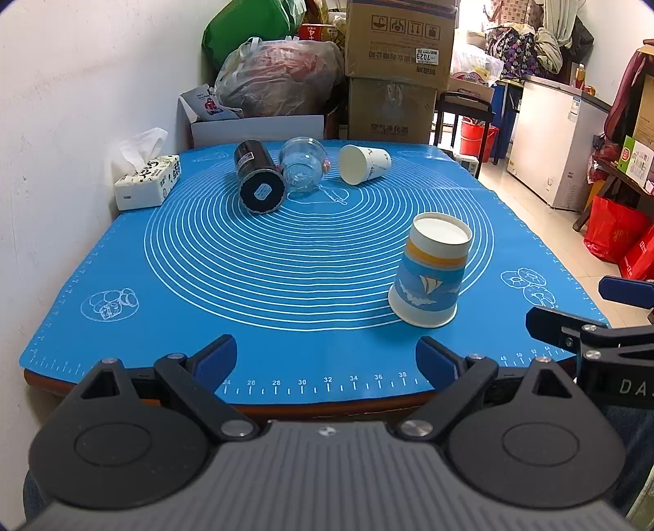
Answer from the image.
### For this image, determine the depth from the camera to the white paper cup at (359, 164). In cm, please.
48.4 cm.

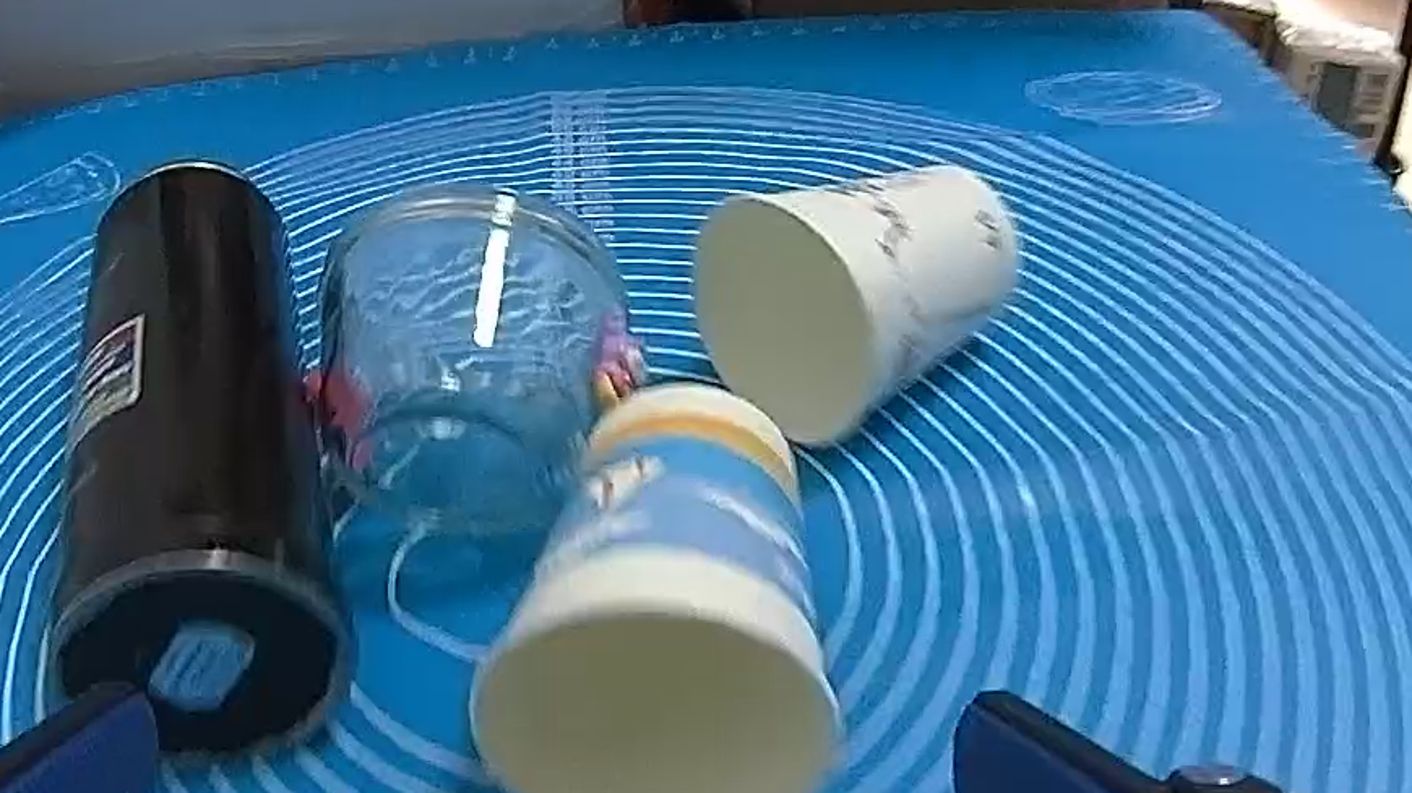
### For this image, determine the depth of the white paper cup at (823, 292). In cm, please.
30.3 cm.

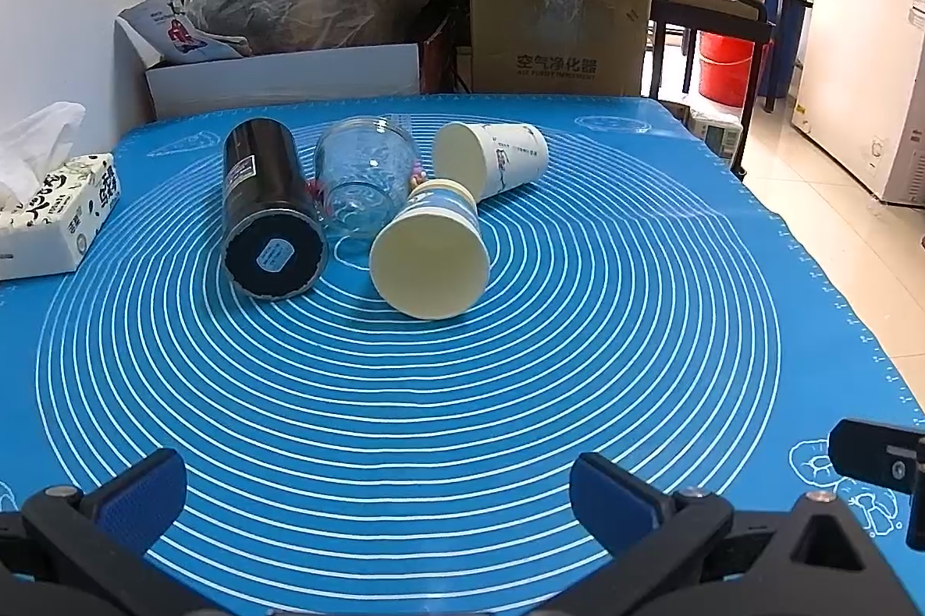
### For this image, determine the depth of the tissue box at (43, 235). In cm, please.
40.3 cm.

